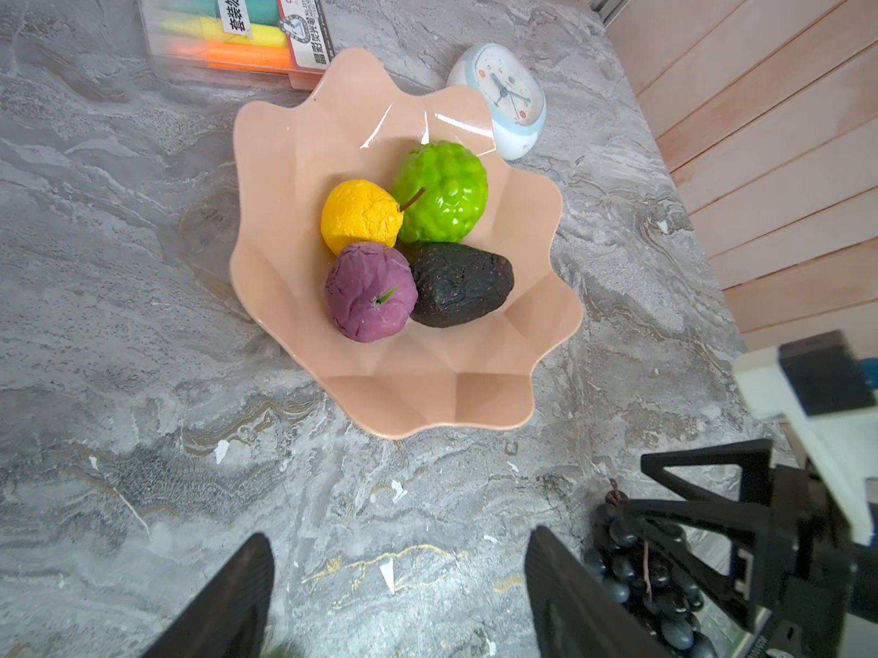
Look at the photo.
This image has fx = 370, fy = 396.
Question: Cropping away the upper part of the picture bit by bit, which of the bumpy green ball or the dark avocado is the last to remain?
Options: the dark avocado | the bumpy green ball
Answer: the dark avocado

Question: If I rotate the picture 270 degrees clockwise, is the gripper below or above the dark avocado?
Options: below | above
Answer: below

